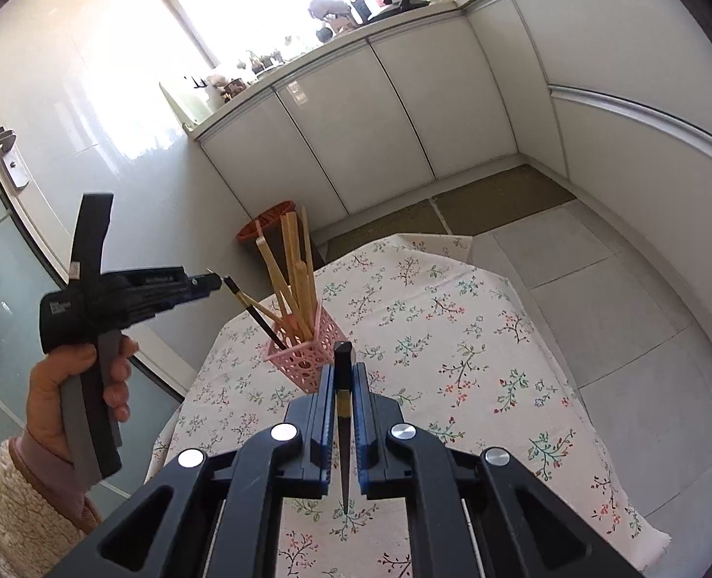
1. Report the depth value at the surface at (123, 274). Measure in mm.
159 mm
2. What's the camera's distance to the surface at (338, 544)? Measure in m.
0.219 m
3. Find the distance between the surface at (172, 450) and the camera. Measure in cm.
41.7 cm
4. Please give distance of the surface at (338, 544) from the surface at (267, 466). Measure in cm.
26.6 cm
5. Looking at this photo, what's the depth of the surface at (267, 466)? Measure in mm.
58 mm
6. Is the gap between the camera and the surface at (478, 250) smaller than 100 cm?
yes
